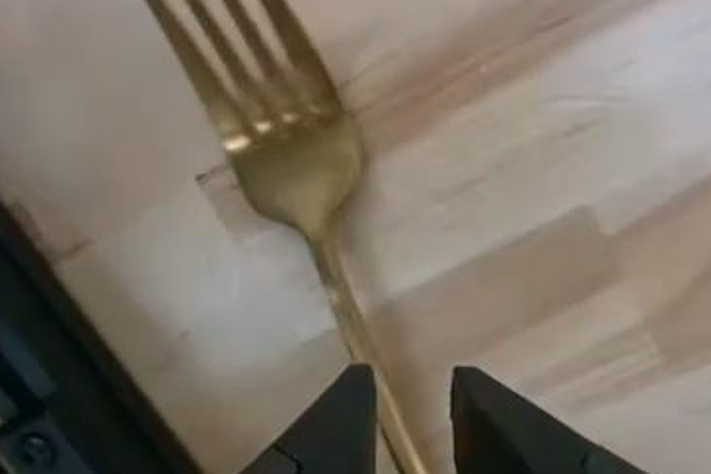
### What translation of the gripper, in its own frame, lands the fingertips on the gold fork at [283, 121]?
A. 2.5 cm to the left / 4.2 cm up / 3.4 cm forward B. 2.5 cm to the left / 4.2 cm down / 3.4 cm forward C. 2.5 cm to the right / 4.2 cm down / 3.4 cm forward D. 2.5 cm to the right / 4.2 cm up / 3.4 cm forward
A

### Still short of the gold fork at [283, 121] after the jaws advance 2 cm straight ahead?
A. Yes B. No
A

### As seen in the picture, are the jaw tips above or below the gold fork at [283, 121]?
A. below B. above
A

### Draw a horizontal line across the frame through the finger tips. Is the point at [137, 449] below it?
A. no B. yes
B

